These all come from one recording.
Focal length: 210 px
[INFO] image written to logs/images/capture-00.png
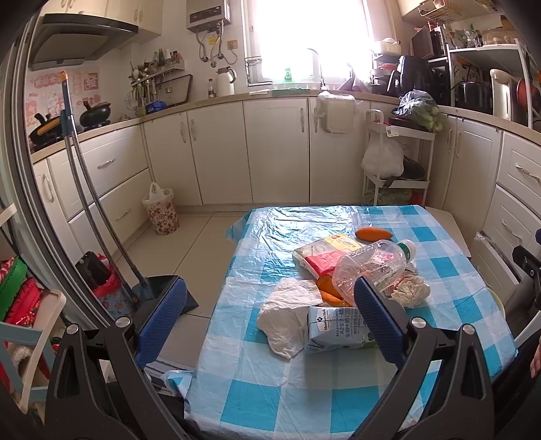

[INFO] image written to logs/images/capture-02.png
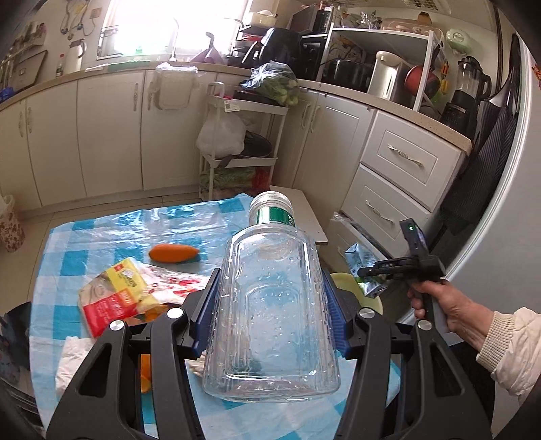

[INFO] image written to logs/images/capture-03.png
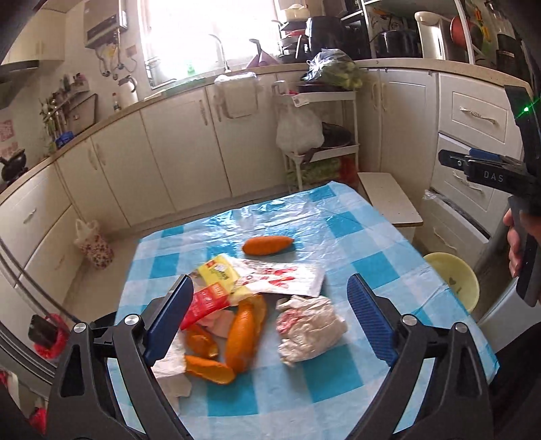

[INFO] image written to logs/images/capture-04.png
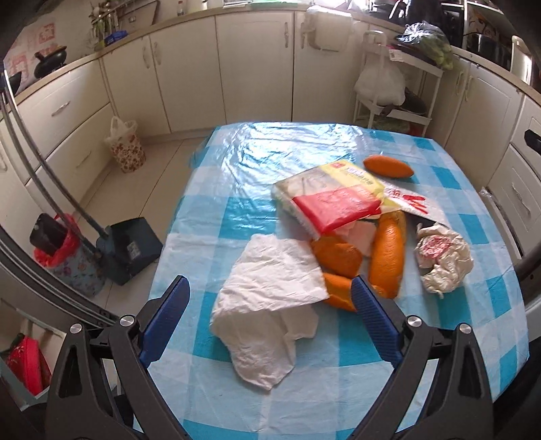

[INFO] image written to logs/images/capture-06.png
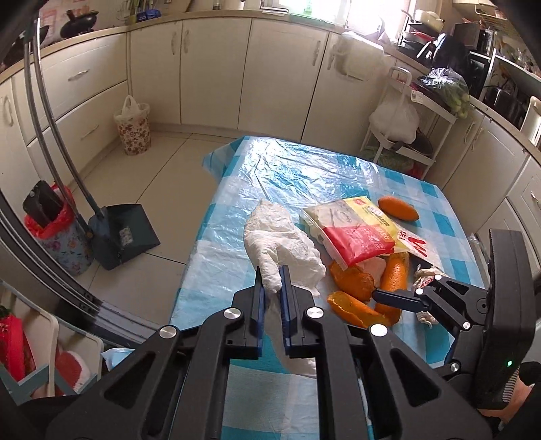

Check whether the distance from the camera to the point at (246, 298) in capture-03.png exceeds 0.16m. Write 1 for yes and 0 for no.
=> 1
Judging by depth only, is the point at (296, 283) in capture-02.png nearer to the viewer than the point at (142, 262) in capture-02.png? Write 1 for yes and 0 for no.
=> 1
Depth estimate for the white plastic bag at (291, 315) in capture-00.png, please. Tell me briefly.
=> Roughly 0.244m from the viewpoint.
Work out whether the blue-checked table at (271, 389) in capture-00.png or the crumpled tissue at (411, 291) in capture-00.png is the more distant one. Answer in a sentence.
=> The crumpled tissue is the more distant one.
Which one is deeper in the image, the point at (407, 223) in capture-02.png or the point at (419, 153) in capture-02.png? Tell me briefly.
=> Looks like the point at (419, 153) in capture-02.png.
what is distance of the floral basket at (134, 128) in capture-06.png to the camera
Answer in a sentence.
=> I'd say 0.867m.
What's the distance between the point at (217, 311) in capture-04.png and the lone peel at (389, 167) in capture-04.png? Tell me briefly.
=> Just about 0.280m.
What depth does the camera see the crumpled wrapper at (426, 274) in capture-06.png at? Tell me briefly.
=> Roughly 0.204m from the viewpoint.
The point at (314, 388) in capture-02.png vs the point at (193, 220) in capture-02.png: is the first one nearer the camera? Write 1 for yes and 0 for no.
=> 1
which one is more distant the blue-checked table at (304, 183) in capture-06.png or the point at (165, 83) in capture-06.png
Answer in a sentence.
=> The point at (165, 83) in capture-06.png is deeper.
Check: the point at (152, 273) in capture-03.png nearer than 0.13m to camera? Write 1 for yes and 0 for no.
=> 0
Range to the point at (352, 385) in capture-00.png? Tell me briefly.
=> Around 0.165m.
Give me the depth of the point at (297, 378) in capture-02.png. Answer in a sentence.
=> The camera is 0.065m from the point at (297, 378) in capture-02.png.
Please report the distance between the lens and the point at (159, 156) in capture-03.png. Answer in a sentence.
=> It's roughly 0.997m from the lens.
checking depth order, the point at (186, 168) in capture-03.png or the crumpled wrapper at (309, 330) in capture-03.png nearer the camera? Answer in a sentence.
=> That would be the crumpled wrapper at (309, 330) in capture-03.png.
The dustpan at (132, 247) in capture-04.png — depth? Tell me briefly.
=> About 0.680m from the camera.
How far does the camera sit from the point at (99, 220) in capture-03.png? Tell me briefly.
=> Around 1.075m.
